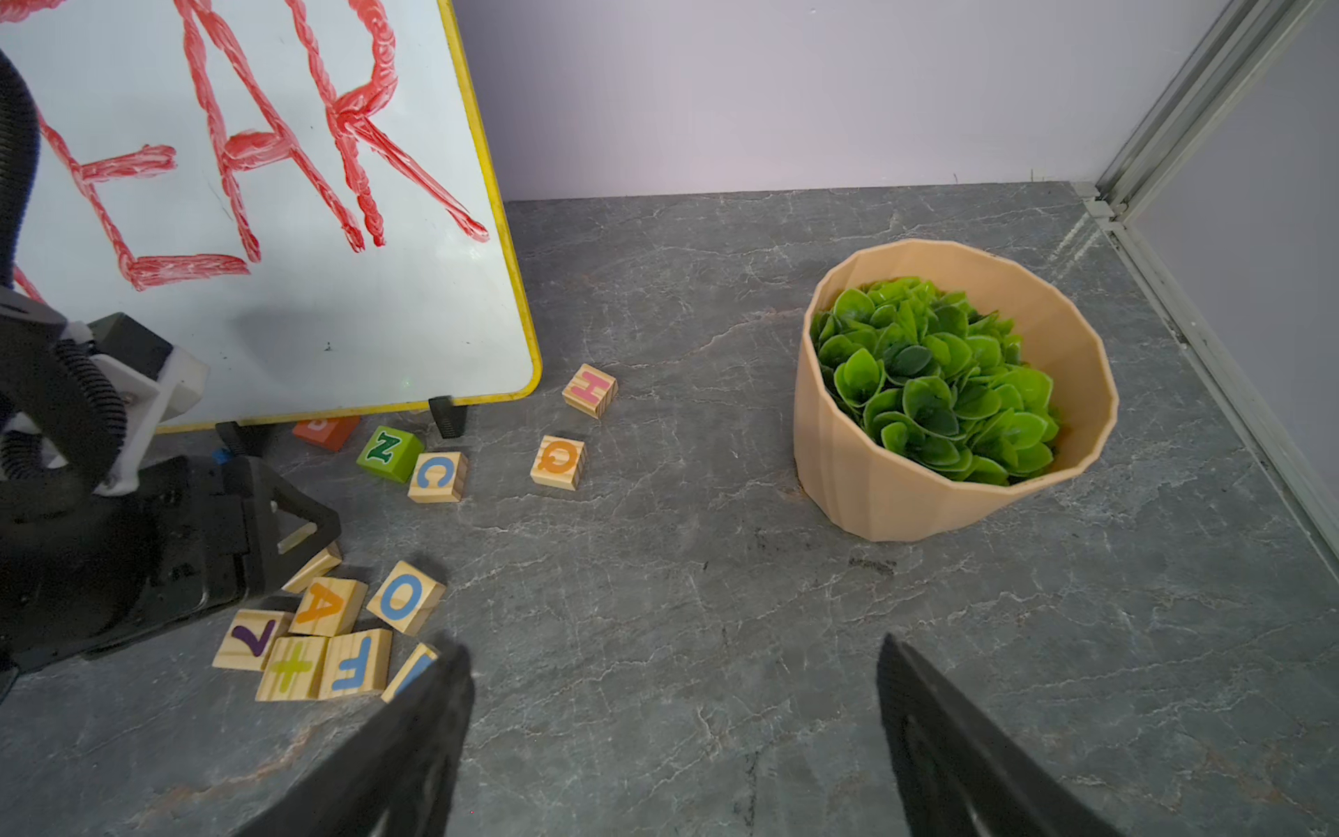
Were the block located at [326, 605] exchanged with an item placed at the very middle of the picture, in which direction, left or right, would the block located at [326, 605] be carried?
right
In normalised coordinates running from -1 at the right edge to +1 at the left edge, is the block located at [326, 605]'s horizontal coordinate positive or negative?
positive
